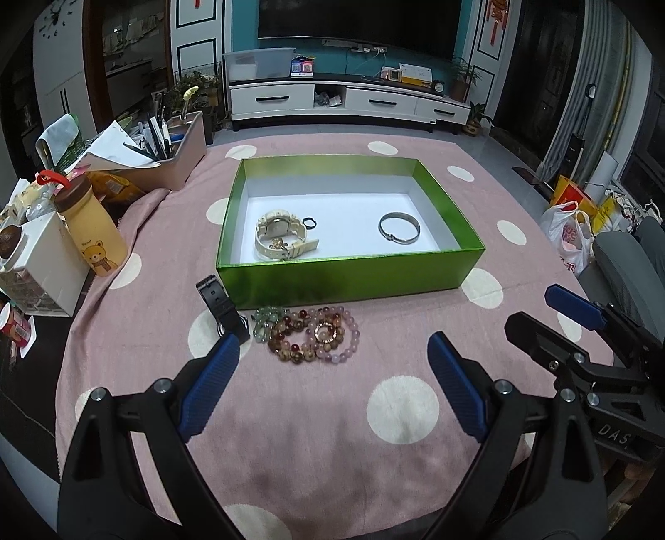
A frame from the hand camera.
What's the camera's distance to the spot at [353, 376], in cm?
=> 22.3 cm
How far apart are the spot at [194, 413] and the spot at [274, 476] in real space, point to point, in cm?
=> 15.8 cm
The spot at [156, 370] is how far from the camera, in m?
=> 0.199 m
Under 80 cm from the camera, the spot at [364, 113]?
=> No
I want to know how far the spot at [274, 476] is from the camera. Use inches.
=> 6.1 in
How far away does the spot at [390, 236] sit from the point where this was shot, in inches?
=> 13.5 in
